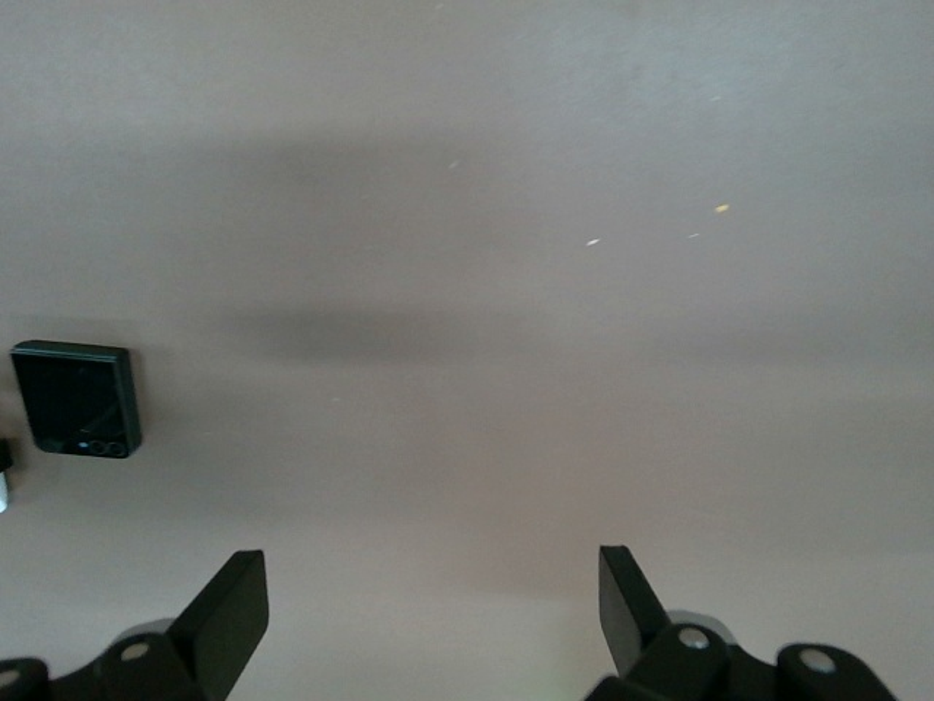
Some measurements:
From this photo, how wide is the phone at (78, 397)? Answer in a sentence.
My estimate is 7.7 cm.
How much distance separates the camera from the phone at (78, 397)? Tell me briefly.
Depth: 39.3 cm.
